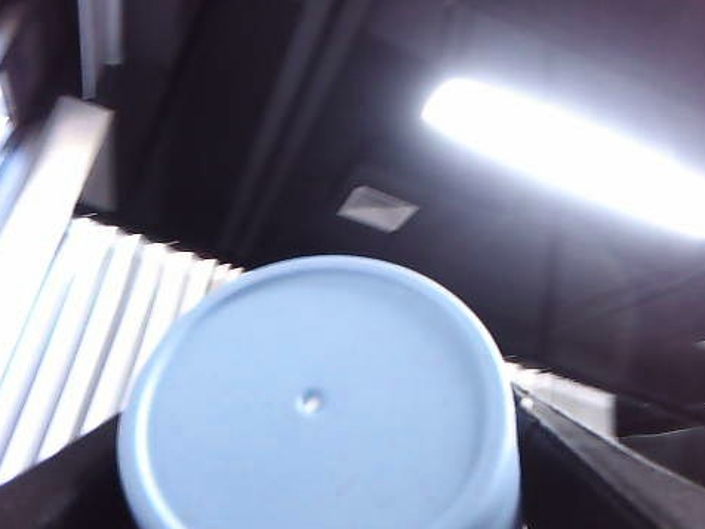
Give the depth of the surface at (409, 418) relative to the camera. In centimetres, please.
9.6 centimetres
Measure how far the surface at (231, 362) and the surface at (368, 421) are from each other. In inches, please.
0.9 inches
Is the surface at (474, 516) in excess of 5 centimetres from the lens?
Yes
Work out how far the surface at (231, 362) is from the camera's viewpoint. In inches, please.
4.0 inches
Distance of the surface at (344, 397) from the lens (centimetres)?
9.8 centimetres
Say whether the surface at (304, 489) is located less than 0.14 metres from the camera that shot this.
Yes
